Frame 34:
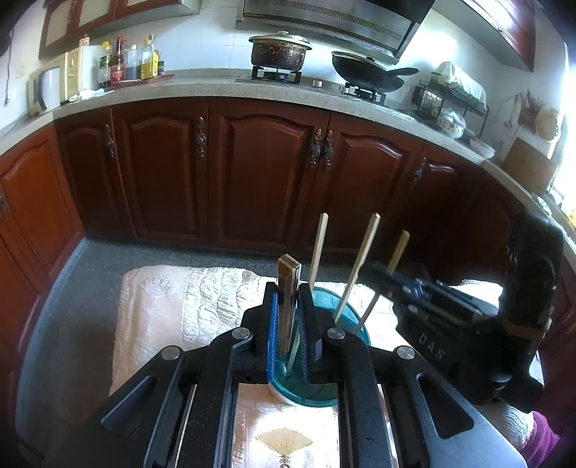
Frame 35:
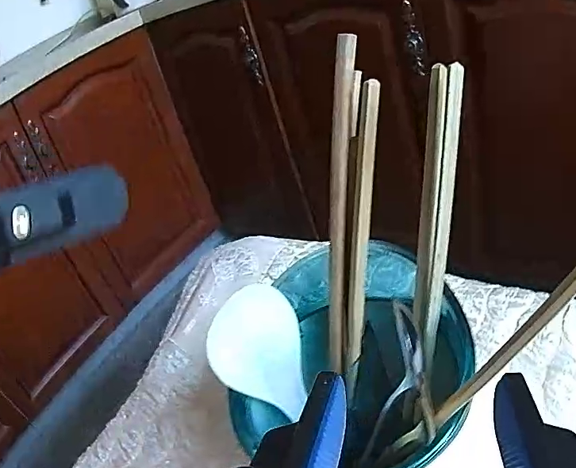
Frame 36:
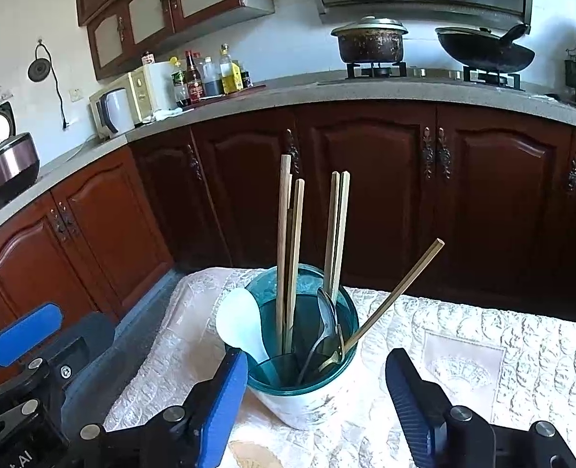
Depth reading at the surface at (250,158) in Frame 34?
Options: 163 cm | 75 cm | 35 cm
75 cm
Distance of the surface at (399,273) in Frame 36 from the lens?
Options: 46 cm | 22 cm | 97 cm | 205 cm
97 cm
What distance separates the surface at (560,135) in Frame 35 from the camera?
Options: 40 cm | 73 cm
73 cm
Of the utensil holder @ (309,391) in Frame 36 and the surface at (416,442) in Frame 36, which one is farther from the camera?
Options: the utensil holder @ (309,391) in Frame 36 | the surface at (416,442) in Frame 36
the utensil holder @ (309,391) in Frame 36
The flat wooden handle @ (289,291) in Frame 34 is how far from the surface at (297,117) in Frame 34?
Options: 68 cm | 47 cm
68 cm
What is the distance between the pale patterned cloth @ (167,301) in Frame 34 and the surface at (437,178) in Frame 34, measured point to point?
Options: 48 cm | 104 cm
104 cm
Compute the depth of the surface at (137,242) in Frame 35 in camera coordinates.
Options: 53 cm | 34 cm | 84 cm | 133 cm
133 cm
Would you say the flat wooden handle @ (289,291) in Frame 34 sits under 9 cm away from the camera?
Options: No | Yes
No
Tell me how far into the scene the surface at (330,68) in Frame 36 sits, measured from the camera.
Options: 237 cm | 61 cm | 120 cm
120 cm
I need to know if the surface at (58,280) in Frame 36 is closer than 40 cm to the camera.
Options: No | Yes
No
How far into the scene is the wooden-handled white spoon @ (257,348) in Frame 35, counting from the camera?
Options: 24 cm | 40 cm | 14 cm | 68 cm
24 cm
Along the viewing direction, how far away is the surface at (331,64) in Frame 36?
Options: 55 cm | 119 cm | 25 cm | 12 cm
119 cm
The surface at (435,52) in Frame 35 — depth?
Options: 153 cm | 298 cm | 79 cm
79 cm
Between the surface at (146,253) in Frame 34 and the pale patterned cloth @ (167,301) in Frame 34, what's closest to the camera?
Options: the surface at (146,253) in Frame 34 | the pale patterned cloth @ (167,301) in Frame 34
the pale patterned cloth @ (167,301) in Frame 34
